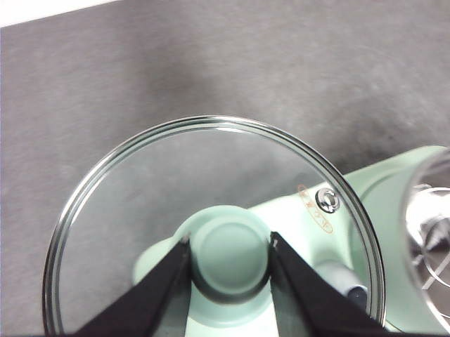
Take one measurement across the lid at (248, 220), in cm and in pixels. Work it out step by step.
Physical size ~ 15.1 cm
Endpoints: (56, 227), (366, 216)
Size in the image = sqrt((366 - 56)**2 + (227 - 216)**2) = 310 px
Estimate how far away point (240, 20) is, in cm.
42.1
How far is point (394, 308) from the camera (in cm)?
24.2
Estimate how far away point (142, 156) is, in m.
0.353
